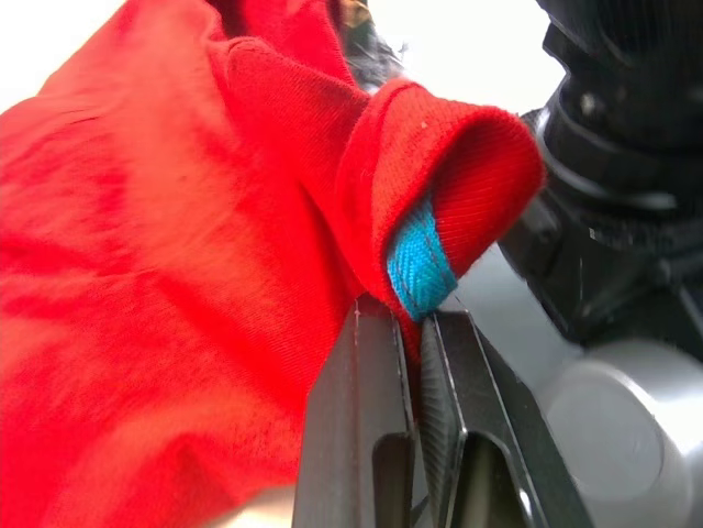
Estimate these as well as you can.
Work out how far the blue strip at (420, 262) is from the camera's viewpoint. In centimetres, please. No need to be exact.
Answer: 7 centimetres.
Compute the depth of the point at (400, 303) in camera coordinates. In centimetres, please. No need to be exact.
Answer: 7 centimetres.
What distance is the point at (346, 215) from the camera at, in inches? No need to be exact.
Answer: 3 inches.
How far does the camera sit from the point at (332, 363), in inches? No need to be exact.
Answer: 3 inches.
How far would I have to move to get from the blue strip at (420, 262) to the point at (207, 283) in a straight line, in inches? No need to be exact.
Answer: 2 inches.
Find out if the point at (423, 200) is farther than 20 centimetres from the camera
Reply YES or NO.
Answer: NO.
